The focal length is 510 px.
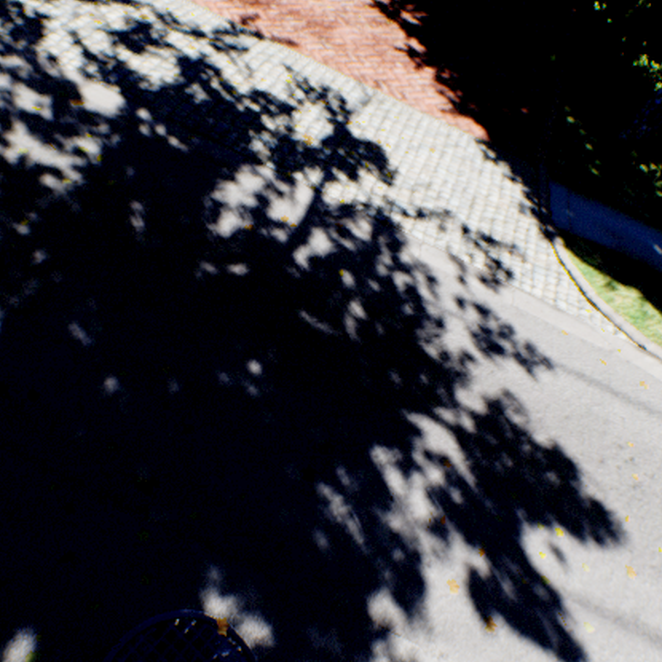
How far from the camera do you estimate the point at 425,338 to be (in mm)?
5882

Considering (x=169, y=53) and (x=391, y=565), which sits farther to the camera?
(x=169, y=53)

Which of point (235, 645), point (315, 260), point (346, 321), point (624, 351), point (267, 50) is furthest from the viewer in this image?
point (267, 50)

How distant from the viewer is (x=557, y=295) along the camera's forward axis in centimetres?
713

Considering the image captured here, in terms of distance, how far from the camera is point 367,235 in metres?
6.69

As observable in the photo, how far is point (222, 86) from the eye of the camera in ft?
25.2

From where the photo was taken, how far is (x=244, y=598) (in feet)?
12.0

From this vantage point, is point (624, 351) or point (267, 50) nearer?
point (624, 351)

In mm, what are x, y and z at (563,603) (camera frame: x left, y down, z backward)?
(-2038, 2410, -4416)

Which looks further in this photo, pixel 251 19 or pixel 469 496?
pixel 251 19

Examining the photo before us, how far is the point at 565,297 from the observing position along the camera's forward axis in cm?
716

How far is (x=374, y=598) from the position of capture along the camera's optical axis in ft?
12.9

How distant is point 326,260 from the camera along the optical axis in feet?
20.2

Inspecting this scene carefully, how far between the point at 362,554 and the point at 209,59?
7.47 metres

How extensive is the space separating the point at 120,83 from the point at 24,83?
117cm

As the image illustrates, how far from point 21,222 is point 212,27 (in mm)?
5448

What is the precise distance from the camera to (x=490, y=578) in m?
4.35

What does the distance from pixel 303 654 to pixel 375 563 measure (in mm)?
916

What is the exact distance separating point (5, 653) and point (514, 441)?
4737mm

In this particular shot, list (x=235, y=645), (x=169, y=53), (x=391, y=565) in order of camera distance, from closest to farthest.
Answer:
(x=235, y=645) → (x=391, y=565) → (x=169, y=53)

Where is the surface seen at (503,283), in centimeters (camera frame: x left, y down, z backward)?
(-225, -60, -693)

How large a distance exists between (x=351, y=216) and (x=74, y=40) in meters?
4.67

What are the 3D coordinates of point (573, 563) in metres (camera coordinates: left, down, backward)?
(-2.23, 2.17, -4.69)
